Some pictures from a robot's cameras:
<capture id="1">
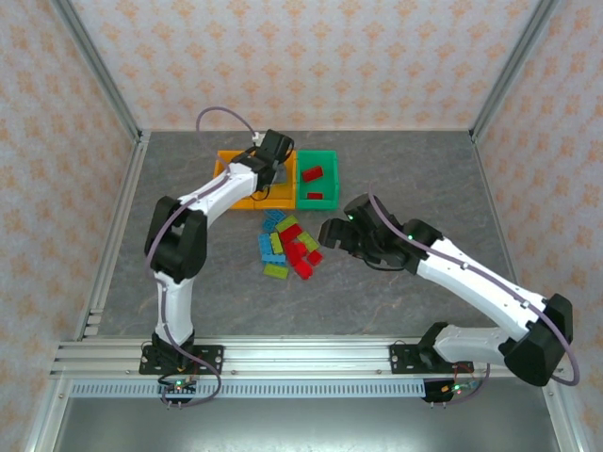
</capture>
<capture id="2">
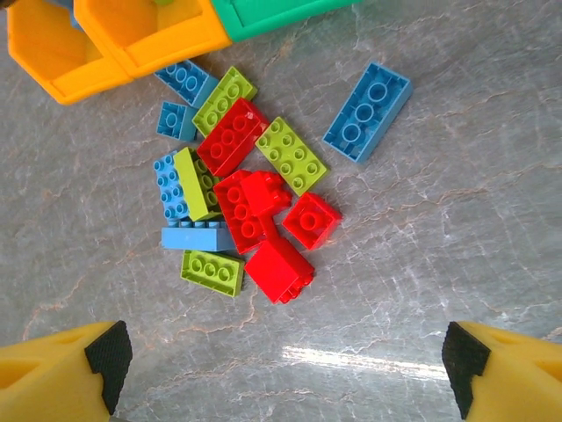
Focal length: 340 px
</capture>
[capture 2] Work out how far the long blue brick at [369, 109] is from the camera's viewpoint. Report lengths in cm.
24.5 centimeters

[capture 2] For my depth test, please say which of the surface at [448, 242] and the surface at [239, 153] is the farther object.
The surface at [239, 153]

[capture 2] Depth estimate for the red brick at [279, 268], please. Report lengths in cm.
25.8 centimeters

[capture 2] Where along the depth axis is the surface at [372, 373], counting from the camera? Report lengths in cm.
25.7 centimeters

